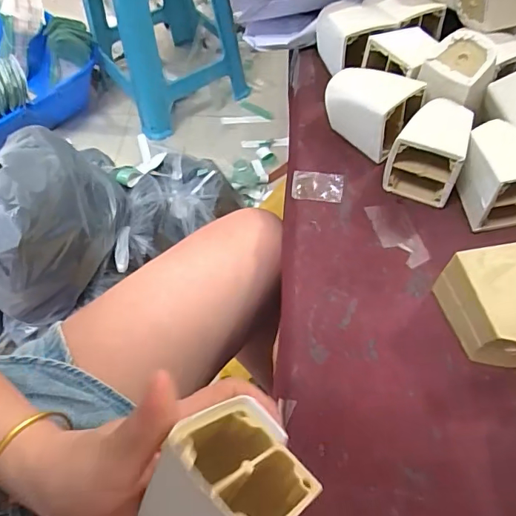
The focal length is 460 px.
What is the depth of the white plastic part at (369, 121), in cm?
43.1
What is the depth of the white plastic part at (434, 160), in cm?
40.2
